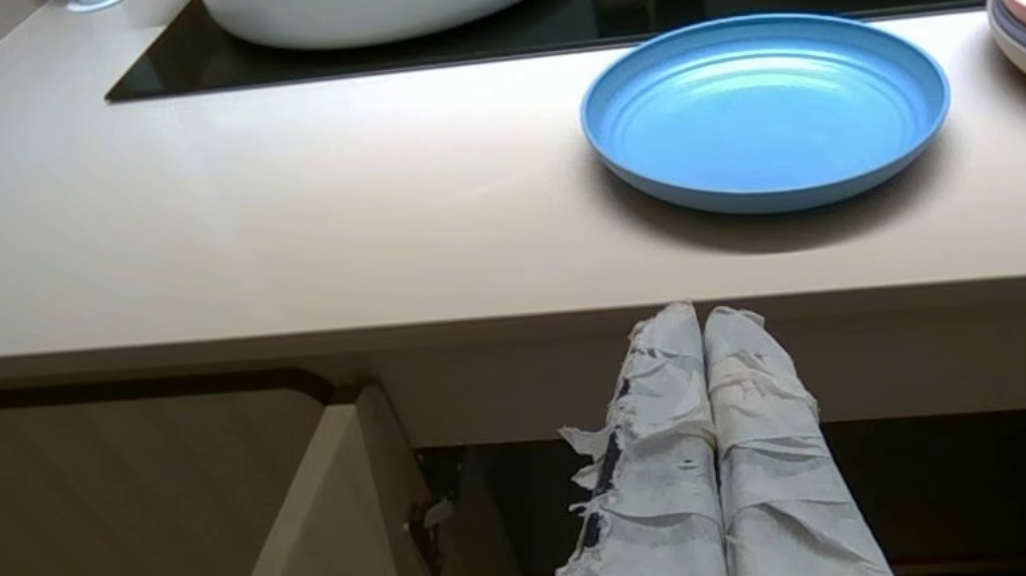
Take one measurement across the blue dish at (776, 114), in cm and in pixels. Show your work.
Real size ≈ 19.6 cm
Edge pixels: (582, 114), (946, 114)
Apparent size = 946 - 582 = 364 px
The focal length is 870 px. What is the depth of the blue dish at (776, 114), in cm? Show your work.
Distance from the camera = focal length * real size / apparent size = 870 * 19.6 / 364 = 46.8 cm
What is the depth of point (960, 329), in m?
0.412
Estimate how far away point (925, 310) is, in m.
0.403
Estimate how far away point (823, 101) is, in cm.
49.9
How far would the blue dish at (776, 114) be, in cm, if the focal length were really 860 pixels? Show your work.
Distance from the camera = focal length * real size / apparent size = 860 * 19.6 / 364 = 46.3 cm
